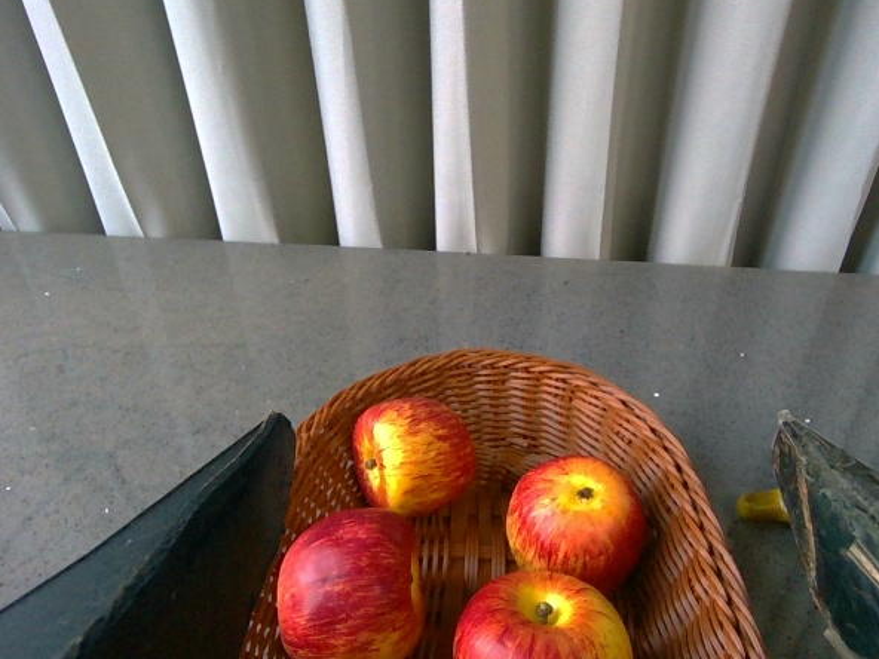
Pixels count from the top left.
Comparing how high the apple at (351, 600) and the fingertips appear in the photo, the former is lower.
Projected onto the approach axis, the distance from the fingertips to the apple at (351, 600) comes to 69 mm.
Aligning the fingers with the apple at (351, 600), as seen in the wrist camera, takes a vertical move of 148 mm down.
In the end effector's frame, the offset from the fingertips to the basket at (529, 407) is 29 mm right, 185 mm down and 235 mm forward.
